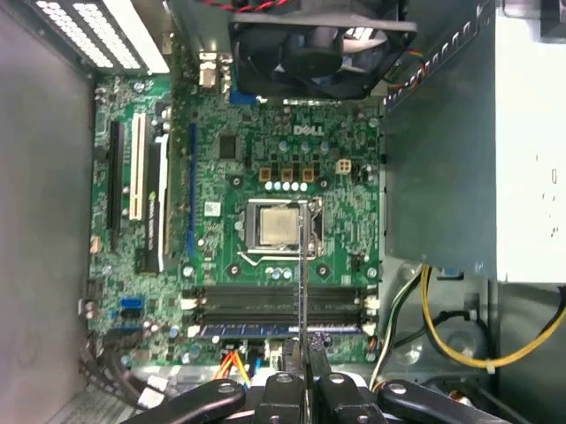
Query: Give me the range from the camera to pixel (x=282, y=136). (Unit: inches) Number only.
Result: 11.9
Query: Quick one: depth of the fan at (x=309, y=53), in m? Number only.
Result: 0.193
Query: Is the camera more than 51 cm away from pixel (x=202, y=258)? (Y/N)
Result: N.
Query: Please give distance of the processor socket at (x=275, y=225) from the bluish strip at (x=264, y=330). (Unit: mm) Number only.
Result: 85
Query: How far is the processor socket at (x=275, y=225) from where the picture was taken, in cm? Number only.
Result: 29.4
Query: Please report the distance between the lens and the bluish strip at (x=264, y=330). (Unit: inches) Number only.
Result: 10.8
